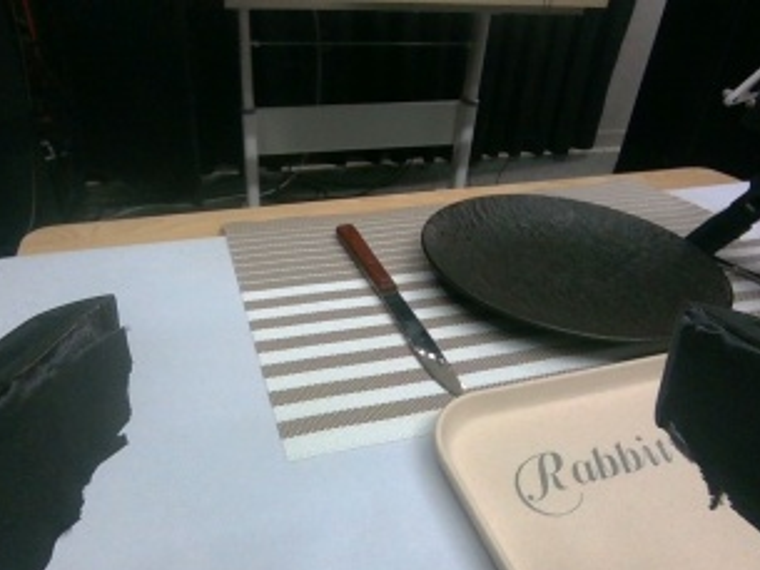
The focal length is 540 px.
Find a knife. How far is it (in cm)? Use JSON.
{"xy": [424, 347], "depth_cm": 32.0}
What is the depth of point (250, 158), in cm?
172.7
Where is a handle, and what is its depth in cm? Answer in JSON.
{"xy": [350, 237], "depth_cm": 42.5}
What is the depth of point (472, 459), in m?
0.252
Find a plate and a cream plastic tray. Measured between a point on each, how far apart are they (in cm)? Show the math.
Plate: at (559, 262), depth ≈ 40.4 cm
Cream plastic tray: at (576, 486), depth ≈ 24.0 cm
Gap in the image plane ≈ 12.5 cm
Depth gap = 40.4 - 24.0 = 16.4 cm
Total distance = √(gap in the image plane² + depth gap²) = √(12.5² + 16.4²) = 20.6 cm
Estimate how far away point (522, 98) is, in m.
2.414
